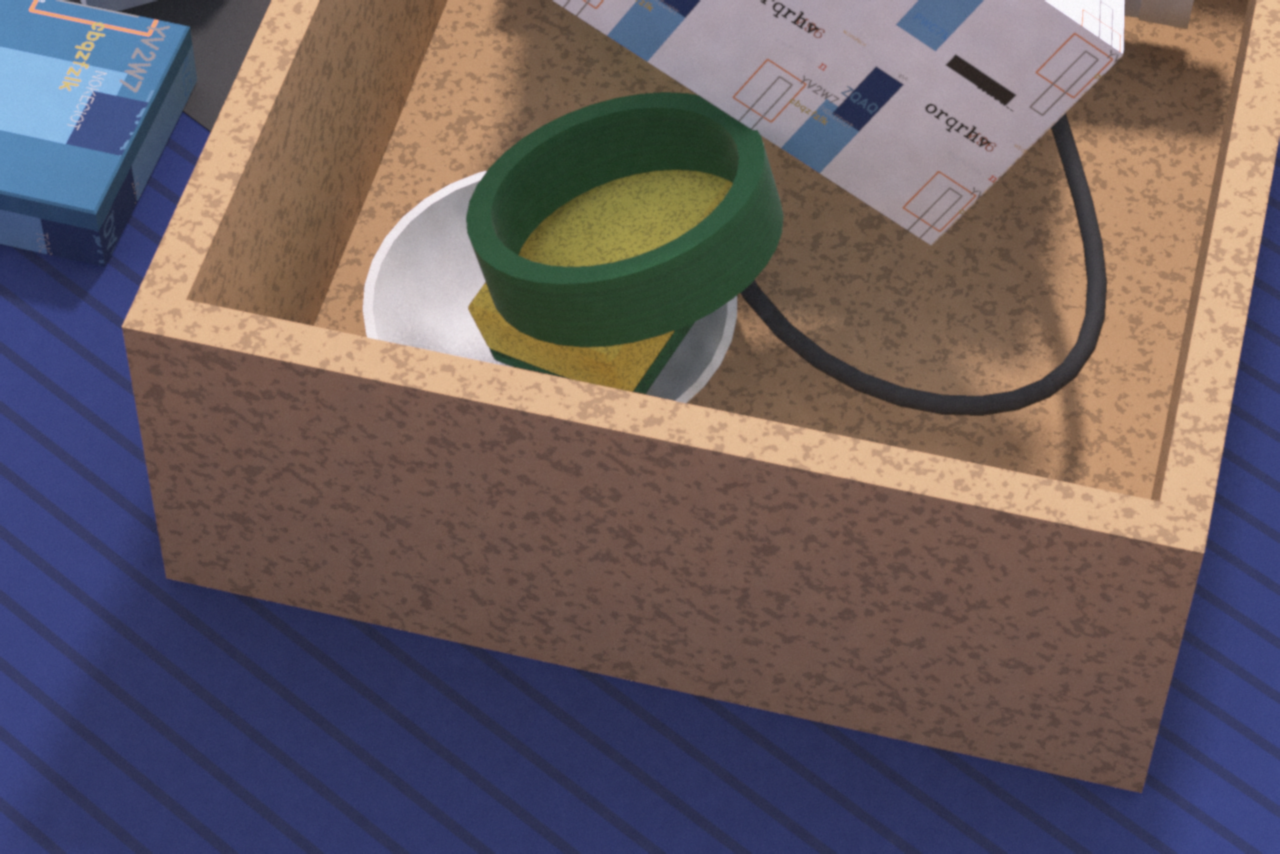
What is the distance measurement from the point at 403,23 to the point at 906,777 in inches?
12.35

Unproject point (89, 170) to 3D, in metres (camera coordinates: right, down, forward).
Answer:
(-0.179, -0.083, 1.051)

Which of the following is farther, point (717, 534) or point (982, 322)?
point (982, 322)

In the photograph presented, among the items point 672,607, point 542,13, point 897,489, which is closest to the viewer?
point 897,489

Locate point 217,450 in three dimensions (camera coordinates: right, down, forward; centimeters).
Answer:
(-12.1, 0.7, 92.6)

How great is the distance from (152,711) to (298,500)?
8.1 centimetres

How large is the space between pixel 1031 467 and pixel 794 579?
0.138 metres

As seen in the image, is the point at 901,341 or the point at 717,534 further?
the point at 901,341

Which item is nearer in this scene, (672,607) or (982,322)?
(672,607)

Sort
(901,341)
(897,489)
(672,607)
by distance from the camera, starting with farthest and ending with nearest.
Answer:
(901,341) → (672,607) → (897,489)

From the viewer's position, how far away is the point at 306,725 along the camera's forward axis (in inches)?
37.58

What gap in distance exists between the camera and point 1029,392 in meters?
0.985

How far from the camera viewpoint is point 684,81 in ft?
3.117

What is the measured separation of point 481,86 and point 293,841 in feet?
0.985

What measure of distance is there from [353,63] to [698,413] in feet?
0.705

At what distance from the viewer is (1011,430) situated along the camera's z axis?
1.021m

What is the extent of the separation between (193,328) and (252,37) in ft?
0.854

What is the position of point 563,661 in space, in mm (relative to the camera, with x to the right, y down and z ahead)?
(-23, 70, 966)

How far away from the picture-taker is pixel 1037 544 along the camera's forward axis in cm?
86.4

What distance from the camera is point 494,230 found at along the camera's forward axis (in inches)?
37.77

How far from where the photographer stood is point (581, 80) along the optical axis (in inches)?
43.80

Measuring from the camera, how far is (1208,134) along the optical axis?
1101 millimetres

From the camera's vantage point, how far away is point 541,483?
89.9cm
